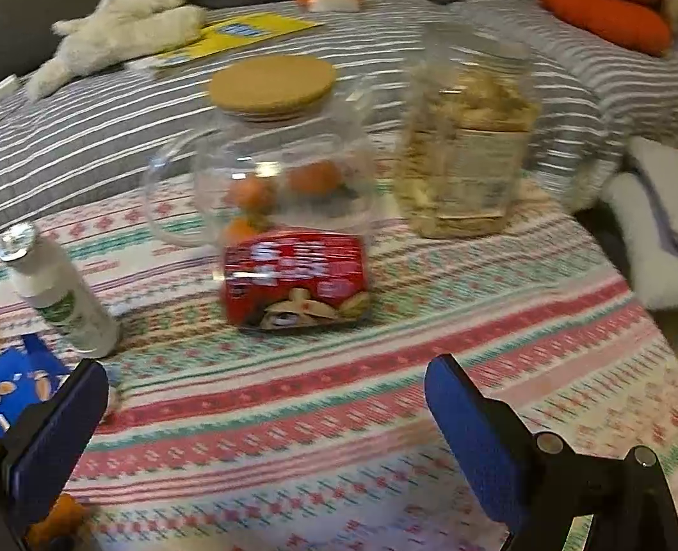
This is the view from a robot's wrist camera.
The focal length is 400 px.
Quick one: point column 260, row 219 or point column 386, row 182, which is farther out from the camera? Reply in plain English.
Looking at point column 386, row 182 and point column 260, row 219, the one further back is point column 386, row 182.
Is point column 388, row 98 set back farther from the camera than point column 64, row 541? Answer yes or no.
Yes.
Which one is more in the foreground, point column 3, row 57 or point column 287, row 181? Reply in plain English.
The nearer to the camera, of point column 3, row 57 and point column 287, row 181, is point column 287, row 181.
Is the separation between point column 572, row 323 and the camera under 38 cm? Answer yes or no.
Yes.
